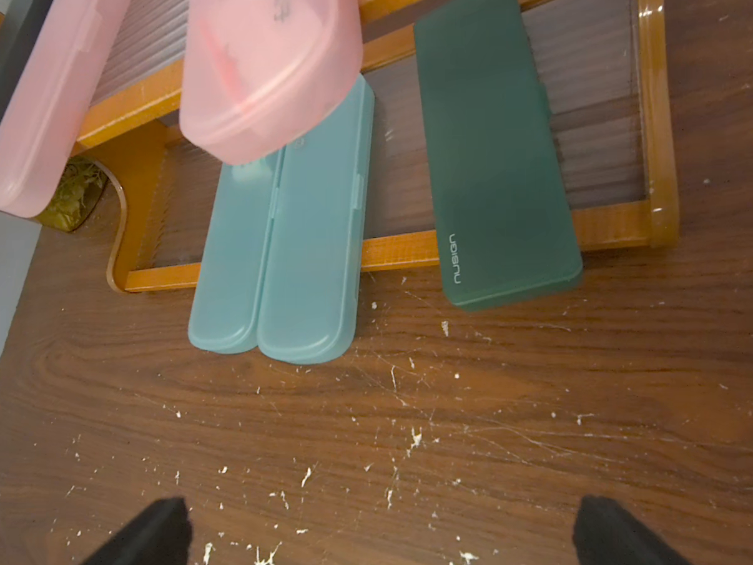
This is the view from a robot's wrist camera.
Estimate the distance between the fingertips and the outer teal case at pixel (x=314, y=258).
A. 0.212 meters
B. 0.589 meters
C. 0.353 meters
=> A. 0.212 meters
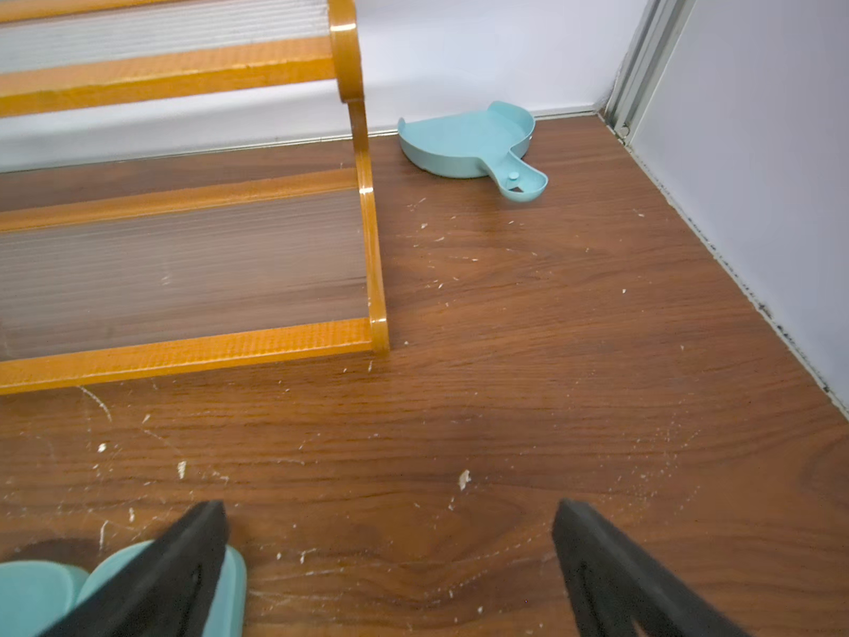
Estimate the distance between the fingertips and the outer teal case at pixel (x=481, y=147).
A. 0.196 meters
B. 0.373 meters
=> B. 0.373 meters
